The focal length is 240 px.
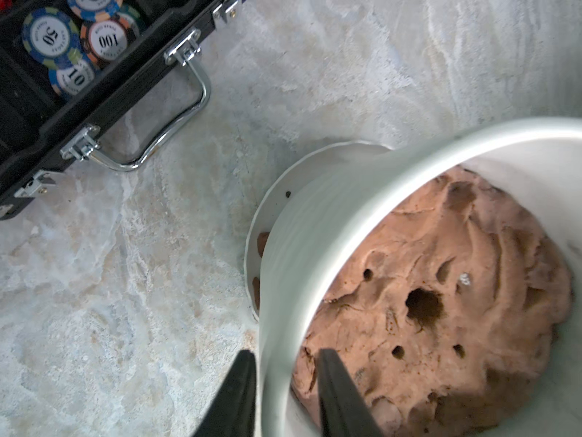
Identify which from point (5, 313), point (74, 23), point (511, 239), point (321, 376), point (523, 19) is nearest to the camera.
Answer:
point (321, 376)

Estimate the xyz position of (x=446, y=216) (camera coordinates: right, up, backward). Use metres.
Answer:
(0.088, 0.001, -0.140)

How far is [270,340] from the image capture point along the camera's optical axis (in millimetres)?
77

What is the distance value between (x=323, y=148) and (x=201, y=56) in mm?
132

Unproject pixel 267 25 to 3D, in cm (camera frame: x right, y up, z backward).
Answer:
(-2.1, 16.1, -22.0)

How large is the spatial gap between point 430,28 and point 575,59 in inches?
6.62

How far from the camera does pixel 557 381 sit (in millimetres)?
151

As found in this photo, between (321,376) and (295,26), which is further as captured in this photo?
(295,26)

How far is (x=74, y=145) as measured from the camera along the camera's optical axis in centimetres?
18.3

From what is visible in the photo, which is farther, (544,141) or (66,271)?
(66,271)

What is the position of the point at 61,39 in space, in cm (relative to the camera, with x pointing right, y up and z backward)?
(-17.7, 12.9, -18.7)

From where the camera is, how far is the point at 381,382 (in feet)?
0.492

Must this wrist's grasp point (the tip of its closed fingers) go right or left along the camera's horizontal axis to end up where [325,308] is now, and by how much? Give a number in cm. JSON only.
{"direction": "right", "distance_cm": 2.1}

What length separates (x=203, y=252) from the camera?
237mm

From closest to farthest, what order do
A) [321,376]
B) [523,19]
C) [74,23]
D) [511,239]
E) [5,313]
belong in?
[321,376] < [511,239] < [74,23] < [5,313] < [523,19]

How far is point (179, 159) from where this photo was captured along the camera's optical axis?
22.4cm

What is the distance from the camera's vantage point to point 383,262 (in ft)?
0.461

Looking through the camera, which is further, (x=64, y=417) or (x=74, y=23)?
(x=64, y=417)

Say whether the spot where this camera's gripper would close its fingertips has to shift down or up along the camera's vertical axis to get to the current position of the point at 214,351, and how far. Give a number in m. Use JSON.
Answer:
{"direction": "down", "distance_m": 0.078}

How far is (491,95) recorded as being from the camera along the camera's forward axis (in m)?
0.258

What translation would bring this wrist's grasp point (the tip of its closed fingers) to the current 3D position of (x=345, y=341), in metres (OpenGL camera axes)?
(0.033, -0.016, -0.049)

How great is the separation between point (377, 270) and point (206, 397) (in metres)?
0.235

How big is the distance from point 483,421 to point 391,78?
265mm

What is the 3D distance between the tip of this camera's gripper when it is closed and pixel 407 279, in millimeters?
87

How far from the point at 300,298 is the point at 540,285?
0.166 m

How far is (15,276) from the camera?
0.709ft

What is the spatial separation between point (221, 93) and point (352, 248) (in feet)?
0.671
